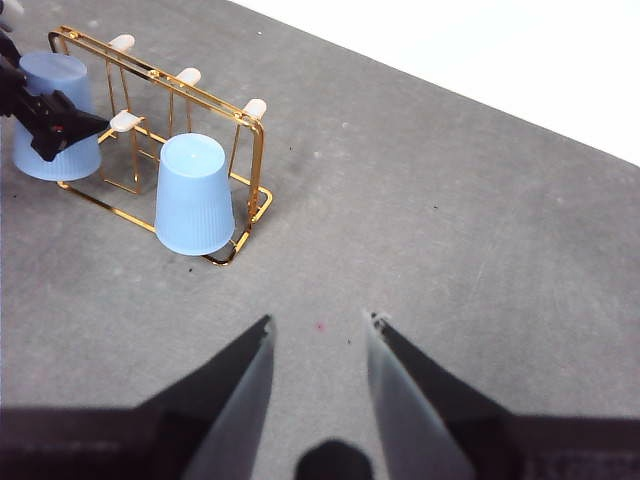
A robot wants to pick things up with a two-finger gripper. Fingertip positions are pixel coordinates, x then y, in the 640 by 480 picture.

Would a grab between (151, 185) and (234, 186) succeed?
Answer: Yes

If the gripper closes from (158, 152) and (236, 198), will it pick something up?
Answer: Yes

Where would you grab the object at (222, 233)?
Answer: [[146, 183], [237, 185]]

